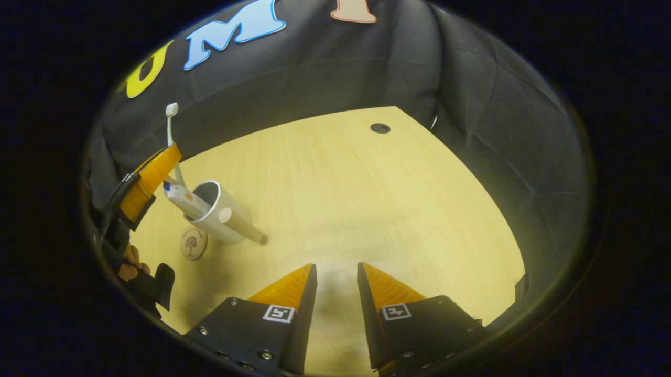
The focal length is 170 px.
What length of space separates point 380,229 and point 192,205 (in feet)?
0.83

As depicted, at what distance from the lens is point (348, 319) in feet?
0.52

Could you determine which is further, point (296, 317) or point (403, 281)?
point (403, 281)

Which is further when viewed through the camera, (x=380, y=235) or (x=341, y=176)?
(x=341, y=176)

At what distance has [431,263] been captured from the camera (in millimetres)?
192

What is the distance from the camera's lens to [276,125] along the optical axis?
45.8 centimetres

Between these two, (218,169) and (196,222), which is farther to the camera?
(218,169)

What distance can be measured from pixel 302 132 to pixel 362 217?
29.8 cm

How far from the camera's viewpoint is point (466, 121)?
336 mm

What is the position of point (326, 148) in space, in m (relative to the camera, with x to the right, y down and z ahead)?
(-0.021, -0.110, 0.357)

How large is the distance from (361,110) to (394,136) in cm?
18.2

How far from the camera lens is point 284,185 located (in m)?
0.30

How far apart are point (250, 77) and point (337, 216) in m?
0.46

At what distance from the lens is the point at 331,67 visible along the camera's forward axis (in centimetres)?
34.7

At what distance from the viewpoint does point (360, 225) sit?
244 millimetres

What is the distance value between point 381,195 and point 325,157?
0.15 m

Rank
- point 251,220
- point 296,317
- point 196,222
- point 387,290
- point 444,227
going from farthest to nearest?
point 251,220
point 444,227
point 196,222
point 387,290
point 296,317

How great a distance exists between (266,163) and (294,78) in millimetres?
286

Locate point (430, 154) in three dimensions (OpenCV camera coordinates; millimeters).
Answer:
(208, -96, 320)

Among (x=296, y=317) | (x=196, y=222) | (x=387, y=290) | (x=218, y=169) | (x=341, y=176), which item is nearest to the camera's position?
(x=296, y=317)

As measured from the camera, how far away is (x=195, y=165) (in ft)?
1.20

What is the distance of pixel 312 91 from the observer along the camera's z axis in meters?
0.40

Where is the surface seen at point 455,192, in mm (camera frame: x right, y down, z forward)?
(225, -2, 258)
